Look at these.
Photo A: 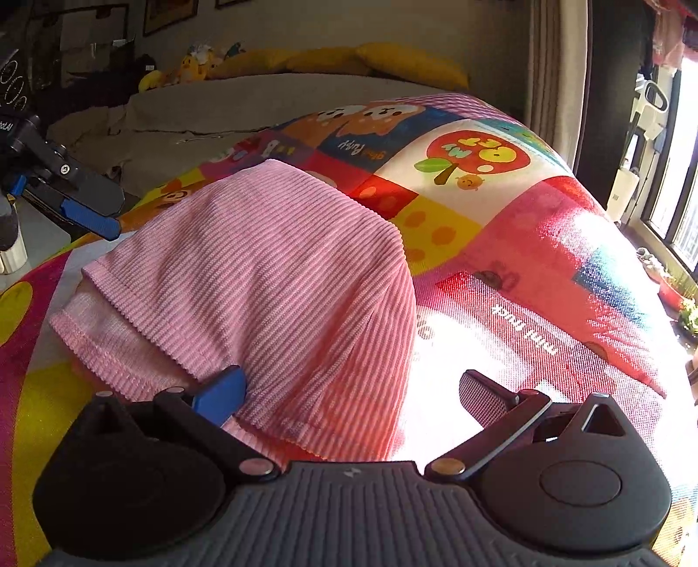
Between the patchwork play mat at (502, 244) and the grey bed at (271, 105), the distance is 135.7 centimetres.
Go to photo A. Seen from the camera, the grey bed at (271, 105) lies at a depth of 125.0 centimetres.
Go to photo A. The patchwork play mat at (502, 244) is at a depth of 26.9 centimetres.
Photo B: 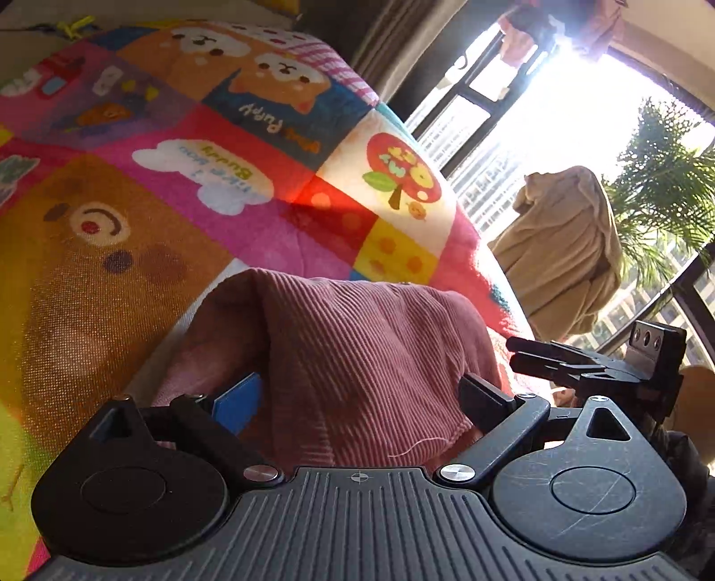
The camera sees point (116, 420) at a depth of 7.5 centimetres.
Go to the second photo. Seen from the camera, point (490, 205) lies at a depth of 258.0 centimetres.
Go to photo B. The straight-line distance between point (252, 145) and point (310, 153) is 7.6 centimetres.
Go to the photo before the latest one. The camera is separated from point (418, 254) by 29.7 centimetres.
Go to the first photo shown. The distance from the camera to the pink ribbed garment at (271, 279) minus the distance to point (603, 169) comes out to -59.4 centimetres.
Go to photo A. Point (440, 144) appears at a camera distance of 39.1 centimetres.
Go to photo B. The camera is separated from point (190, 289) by 20.8 centimetres.
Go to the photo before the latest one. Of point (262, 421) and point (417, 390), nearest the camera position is point (262, 421).
